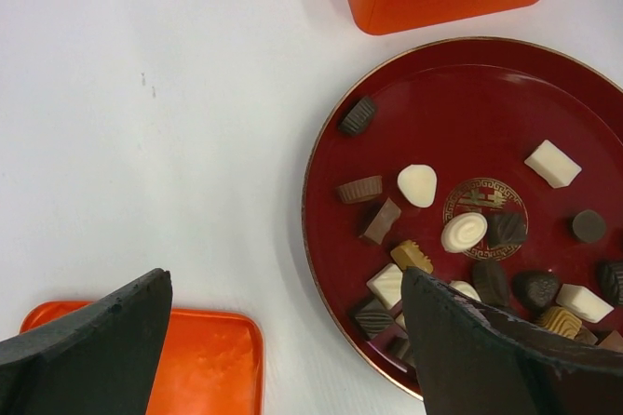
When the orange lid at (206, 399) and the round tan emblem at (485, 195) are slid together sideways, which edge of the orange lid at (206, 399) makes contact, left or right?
right
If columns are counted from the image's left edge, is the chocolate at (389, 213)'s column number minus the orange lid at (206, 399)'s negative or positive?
positive
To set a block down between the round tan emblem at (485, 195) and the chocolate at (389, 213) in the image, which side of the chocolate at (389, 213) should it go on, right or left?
right
